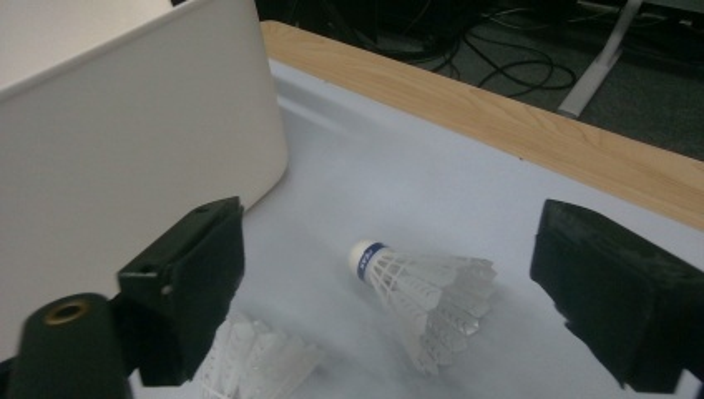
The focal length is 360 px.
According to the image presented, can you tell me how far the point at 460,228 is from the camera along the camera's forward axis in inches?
9.69

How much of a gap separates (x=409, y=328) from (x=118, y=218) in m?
0.149

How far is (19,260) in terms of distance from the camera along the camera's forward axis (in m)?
0.149

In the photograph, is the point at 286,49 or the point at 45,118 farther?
the point at 286,49

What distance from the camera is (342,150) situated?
30.1cm

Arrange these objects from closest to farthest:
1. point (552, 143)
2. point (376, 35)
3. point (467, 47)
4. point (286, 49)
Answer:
1. point (552, 143)
2. point (286, 49)
3. point (376, 35)
4. point (467, 47)

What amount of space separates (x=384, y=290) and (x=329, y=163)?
0.433ft

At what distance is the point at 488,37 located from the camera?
5.127 ft

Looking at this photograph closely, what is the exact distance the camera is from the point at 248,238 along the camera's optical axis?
25.2 cm

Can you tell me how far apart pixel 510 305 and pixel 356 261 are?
0.309 feet

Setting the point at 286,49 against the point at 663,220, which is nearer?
the point at 663,220

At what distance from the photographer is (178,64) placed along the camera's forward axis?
0.528ft

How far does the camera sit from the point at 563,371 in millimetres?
188

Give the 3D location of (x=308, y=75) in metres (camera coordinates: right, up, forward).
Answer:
(-0.045, 0.128, 0.374)

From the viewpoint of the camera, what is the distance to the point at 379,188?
27.3 cm

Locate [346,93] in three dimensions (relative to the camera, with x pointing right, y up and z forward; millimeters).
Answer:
(-5, 101, 349)

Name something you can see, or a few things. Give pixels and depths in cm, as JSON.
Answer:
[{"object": "pale table", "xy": [399, 175], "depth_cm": 28.0}, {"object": "white bin", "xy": [132, 157], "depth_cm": 16.5}, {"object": "white shuttlecock", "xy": [420, 288], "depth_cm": 16.8}]

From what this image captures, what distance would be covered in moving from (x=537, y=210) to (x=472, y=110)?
0.139m
